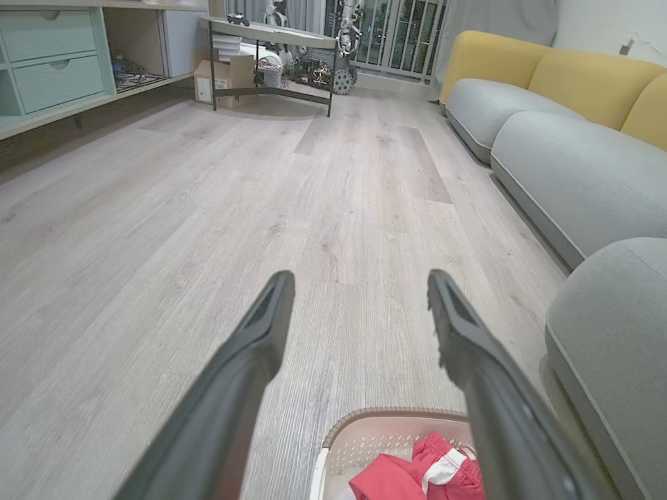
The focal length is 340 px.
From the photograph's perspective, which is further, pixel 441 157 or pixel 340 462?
pixel 441 157

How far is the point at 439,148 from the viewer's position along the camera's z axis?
201.8 centimetres

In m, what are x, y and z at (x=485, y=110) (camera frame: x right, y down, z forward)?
(0.861, -0.798, 1.822)

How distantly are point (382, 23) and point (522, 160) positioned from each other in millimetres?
2890

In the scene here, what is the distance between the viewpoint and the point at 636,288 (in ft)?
1.57

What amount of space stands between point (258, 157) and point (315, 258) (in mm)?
789

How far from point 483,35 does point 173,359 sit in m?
3.03

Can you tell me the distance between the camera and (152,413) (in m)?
0.59

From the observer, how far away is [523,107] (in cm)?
163.8

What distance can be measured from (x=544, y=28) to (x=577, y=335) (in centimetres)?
349.7

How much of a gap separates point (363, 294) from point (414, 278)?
0.17 metres

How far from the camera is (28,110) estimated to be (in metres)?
1.12

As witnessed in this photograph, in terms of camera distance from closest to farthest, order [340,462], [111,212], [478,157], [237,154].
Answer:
[340,462], [111,212], [237,154], [478,157]

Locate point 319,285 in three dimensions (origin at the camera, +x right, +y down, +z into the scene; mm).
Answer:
(-34, 89, 885)

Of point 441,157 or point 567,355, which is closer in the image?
point 567,355

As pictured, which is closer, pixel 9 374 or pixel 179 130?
pixel 9 374

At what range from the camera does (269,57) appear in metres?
2.79

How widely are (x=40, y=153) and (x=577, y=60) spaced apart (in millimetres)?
2876

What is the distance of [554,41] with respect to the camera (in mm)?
2793

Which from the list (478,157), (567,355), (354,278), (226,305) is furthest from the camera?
(478,157)

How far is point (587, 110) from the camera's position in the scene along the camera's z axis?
1782 millimetres

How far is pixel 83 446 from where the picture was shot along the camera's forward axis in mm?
539

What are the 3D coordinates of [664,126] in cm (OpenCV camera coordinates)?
(145.1, -54.2, 128.3)
